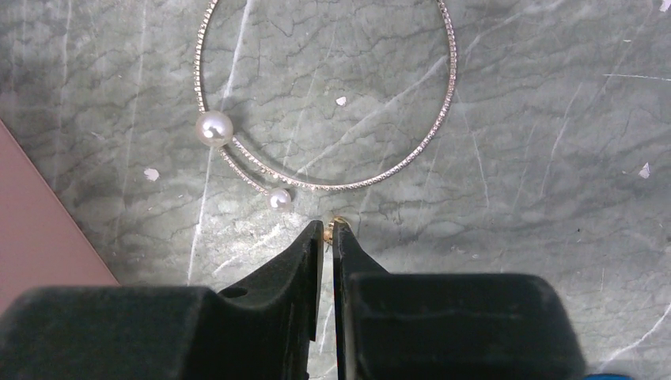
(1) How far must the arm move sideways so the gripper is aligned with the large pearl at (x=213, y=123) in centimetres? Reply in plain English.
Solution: 4.8cm to the left, roughly.
